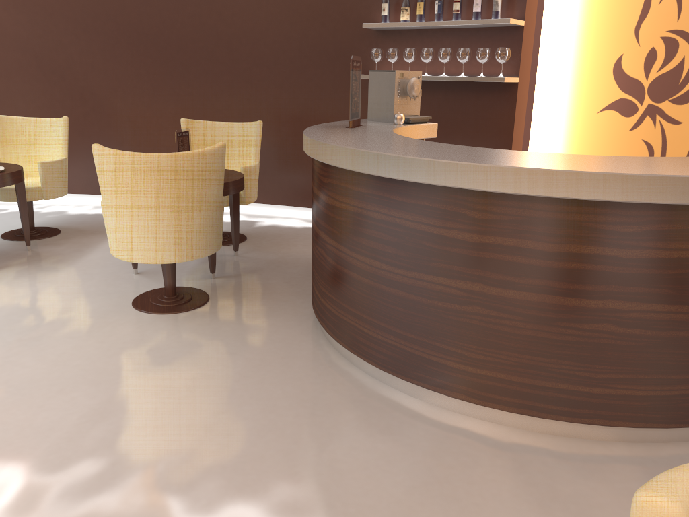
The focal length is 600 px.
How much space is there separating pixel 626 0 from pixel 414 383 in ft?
12.7

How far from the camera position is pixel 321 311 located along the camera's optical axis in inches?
128

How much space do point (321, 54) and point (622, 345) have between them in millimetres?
4226

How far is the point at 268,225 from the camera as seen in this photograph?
578 cm

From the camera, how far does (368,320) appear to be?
280 cm

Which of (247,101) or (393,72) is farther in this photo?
(247,101)

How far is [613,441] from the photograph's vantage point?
7.95 ft

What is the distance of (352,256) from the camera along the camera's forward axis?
111 inches

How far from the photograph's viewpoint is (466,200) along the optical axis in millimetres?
2313

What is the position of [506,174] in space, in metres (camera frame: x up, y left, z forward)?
(0.31, -0.59, 2.16)

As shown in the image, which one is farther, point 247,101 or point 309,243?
point 247,101

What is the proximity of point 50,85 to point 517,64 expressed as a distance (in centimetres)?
469

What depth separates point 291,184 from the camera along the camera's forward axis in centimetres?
608

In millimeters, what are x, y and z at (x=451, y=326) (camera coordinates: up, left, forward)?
(-284, -446, 2481)

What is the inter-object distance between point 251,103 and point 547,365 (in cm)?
447

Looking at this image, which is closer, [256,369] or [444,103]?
[256,369]

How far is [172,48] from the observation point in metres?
5.98

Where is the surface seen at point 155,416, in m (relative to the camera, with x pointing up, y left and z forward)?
(-0.67, 0.80, 2.54)

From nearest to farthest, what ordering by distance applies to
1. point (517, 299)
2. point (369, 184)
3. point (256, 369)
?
1. point (517, 299)
2. point (369, 184)
3. point (256, 369)

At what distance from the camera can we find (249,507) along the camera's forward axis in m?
2.02

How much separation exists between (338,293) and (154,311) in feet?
4.25

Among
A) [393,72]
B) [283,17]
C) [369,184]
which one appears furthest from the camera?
[283,17]

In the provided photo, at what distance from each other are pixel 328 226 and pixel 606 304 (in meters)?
1.36
